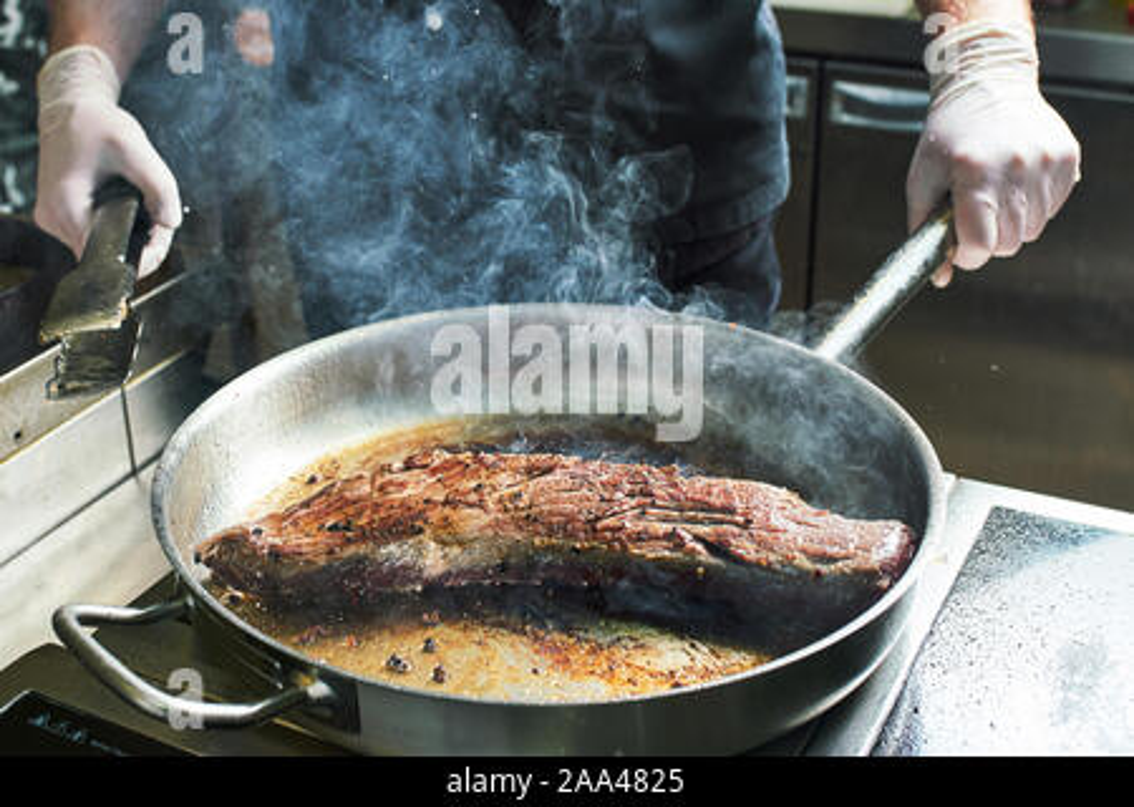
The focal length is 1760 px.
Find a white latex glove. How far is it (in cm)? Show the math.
Position in the image: (989, 145)
Endpoints: (986, 23), (991, 255)
Size in the image = √((991 − 986)² + (255 − 23)²) = 232 px
True size ≈ 12.8 cm
Distance from the camera = focal length × true size / size in the image = 1760 × 12.8 / 232 = 97.1 cm
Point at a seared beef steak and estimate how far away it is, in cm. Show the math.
Position in the image: (563, 540)
Endpoints: (200, 545), (910, 551)
Size in the image = √((910 − 200)² + (551 − 545)²) = 710 px
True size ≈ 33.4 cm
Distance from the camera = focal length × true size / size in the image = 1760 × 33.4 / 710 = 82.8 cm
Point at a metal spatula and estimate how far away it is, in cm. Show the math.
Position in the image: (97, 301)
Endpoints: (79, 394), (122, 180)
Size in the image = √((122 − 79)² + (394 − 180)²) = 218 px
True size ≈ 10.6 cm
Distance from the camera = focal length × true size / size in the image = 1760 × 10.6 / 218 = 85.6 cm
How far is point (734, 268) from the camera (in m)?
1.20
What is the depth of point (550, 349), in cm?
98.2
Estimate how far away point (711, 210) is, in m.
1.17
